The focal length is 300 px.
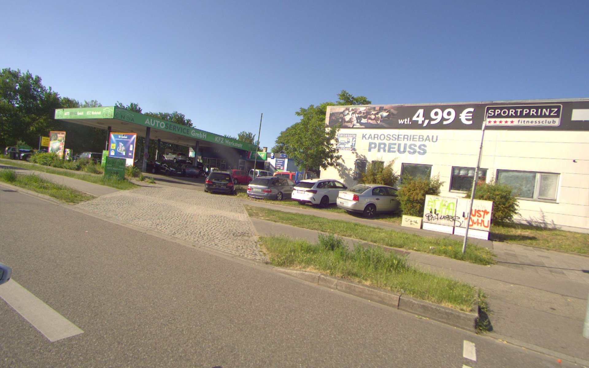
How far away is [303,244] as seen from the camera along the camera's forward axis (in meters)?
6.85

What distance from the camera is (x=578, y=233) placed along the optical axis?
1391cm

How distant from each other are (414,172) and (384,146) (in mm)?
3858

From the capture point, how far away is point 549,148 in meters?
14.6

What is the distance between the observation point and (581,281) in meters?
7.04

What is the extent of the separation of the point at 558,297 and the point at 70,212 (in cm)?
1243

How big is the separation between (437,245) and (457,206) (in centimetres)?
336

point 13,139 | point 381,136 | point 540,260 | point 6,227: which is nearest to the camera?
point 6,227

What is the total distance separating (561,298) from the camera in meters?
5.57

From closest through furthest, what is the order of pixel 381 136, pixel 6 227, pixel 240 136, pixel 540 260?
pixel 6 227, pixel 540 260, pixel 381 136, pixel 240 136

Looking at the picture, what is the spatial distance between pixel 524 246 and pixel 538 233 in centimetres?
186

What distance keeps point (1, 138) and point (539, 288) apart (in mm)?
62891

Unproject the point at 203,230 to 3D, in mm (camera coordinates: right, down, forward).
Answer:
(-2608, 1028, 8561)

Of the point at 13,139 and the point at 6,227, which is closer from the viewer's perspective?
the point at 6,227

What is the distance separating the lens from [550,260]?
8951 mm

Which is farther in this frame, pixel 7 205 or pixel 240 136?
pixel 240 136

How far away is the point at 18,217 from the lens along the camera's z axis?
7.55 metres

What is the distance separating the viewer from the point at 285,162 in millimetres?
40049

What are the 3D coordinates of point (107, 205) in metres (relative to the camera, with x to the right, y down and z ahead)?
(-7.11, 0.46, 11.44)

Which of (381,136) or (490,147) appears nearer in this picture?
(490,147)

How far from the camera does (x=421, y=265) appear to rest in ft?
22.8

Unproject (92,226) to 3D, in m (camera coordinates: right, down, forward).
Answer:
(-5.16, 0.84, 7.69)

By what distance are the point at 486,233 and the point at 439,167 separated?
6486mm
